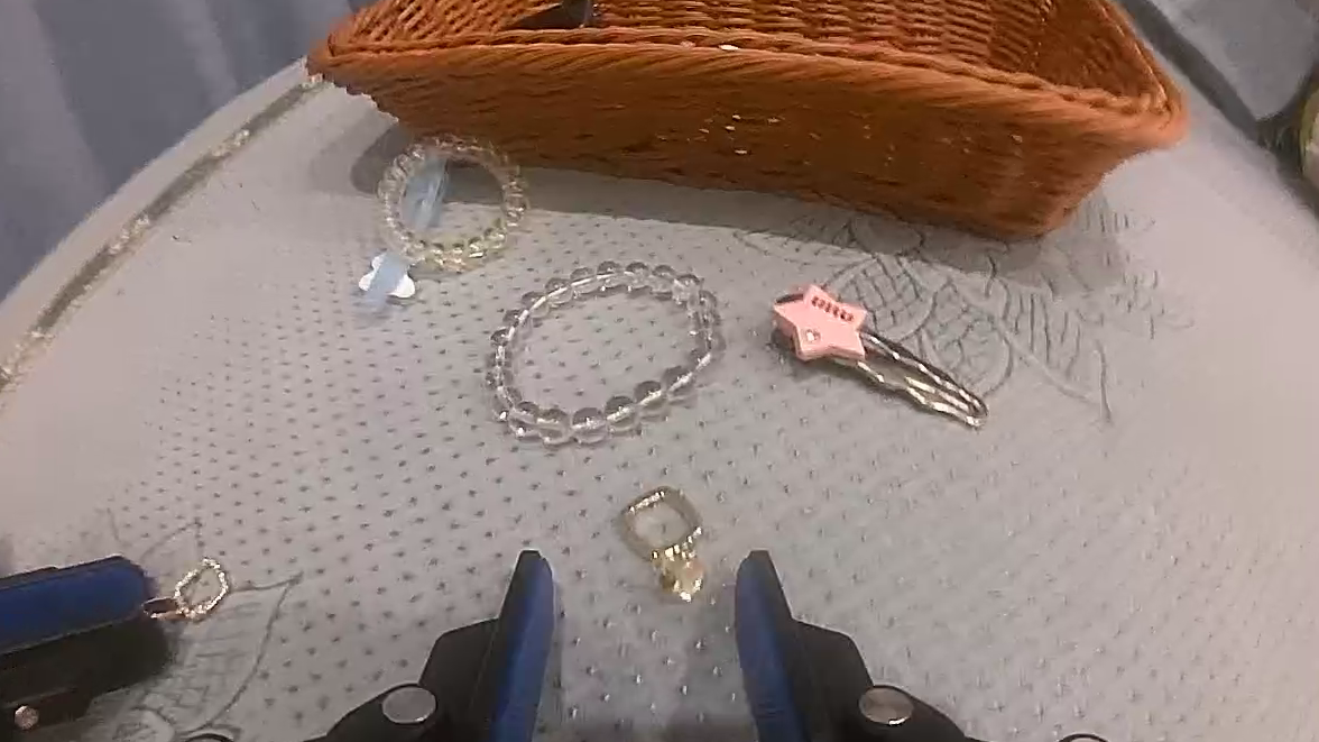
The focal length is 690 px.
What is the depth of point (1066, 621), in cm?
11.5
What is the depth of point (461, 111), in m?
0.212
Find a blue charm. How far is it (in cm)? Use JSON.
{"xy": [425, 199], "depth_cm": 21.5}
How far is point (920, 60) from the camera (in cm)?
14.4
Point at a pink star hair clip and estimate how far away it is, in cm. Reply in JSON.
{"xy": [859, 344], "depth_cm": 15.4}
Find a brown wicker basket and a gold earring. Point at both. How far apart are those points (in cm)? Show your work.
Brown wicker basket: at (764, 63), depth ≈ 15.2 cm
Gold earring: at (669, 540), depth ≈ 13.7 cm
Gap in the image plane ≈ 11.3 cm
Depth gap = 15.2 − 13.7 = 1.5 cm
Straight-line distance = √(gap in the image plane² + depth gap²) = √(11.3² + 1.5²) = 11.4 cm
